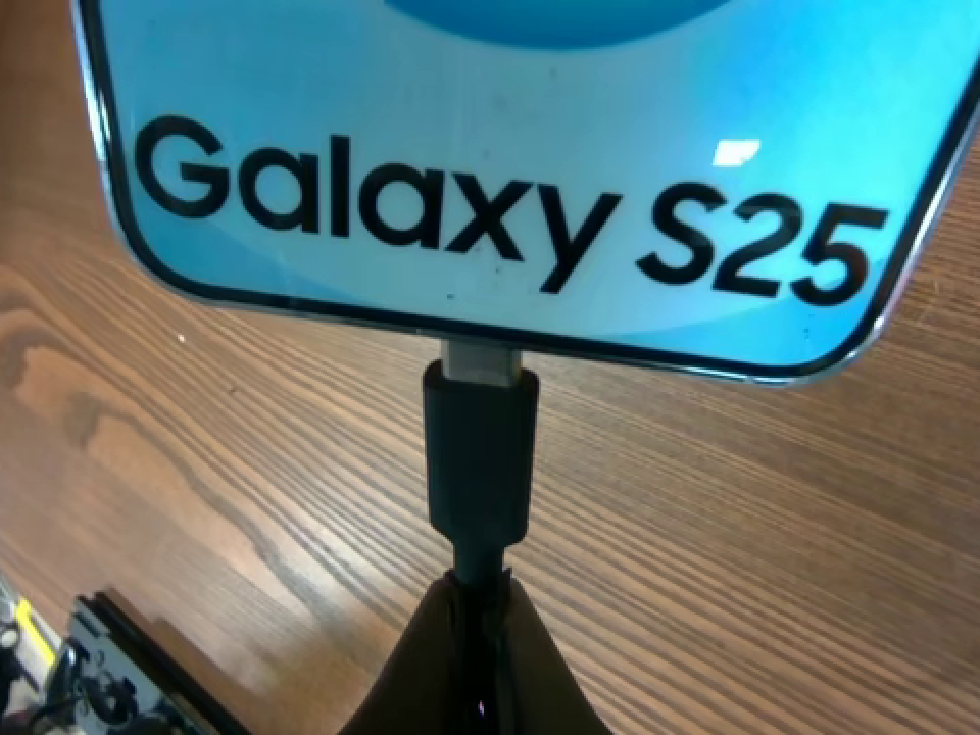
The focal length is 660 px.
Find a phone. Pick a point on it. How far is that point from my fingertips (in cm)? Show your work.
Where the fingertips would meet: pixel (475, 609), depth ≈ 9.5 cm
Phone: pixel (603, 180), depth ≈ 5.1 cm
Ahead = object depth − fingertip depth = 5.1 − 9.5 = -4.4 cm
Right of the fingertips ≈ 1.0 cm
Down from the fingertips ≈ -4.9 cm
Total distance = √(ahead² + right² + down²) = √((-4.4)² + 1.0² + (-4.9)²) = 6.7 cm
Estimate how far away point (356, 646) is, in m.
0.372
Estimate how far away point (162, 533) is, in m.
0.462
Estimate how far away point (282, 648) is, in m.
0.399
